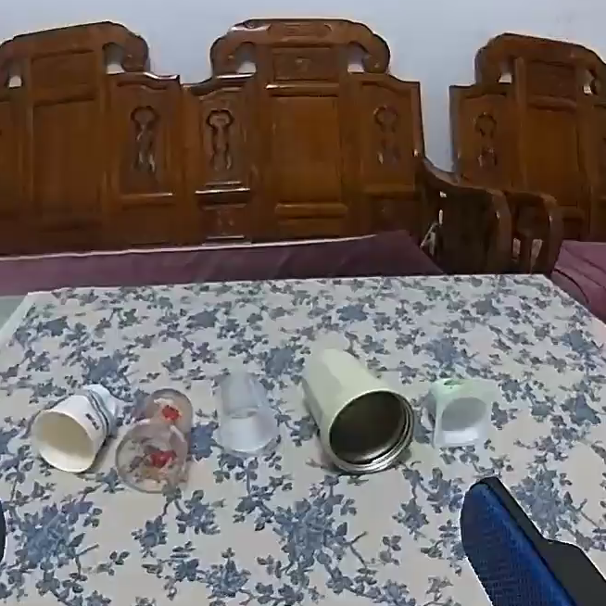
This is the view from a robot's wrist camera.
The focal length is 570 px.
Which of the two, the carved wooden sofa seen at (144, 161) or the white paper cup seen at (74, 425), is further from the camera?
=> The carved wooden sofa.
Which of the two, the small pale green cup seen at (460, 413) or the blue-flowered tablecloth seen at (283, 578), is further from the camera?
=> The small pale green cup.
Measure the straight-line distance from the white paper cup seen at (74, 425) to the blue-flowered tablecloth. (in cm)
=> 24.6 cm.
